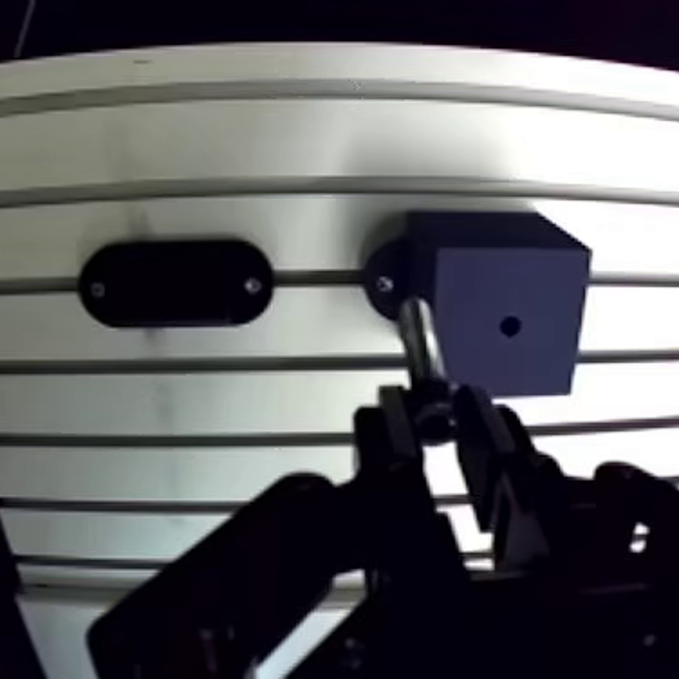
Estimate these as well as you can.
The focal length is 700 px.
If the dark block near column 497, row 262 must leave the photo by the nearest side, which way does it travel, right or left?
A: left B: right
B
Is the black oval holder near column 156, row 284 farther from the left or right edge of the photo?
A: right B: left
A
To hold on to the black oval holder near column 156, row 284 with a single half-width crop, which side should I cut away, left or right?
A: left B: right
B
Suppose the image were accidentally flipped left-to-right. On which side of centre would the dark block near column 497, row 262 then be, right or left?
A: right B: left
B
